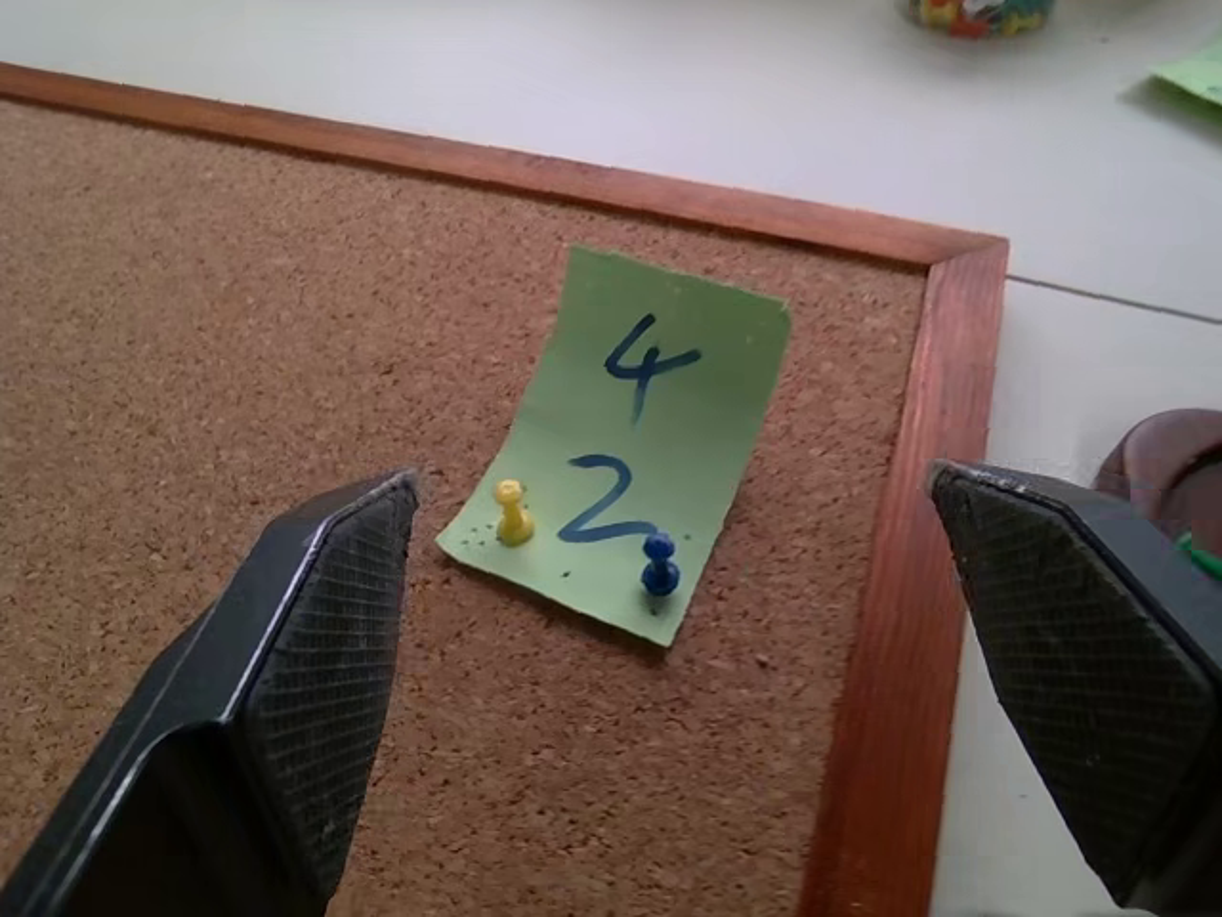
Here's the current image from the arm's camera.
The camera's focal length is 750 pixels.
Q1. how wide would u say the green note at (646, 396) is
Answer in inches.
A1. approximately 2.0 in

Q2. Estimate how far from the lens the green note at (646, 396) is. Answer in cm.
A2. approximately 16.1 cm

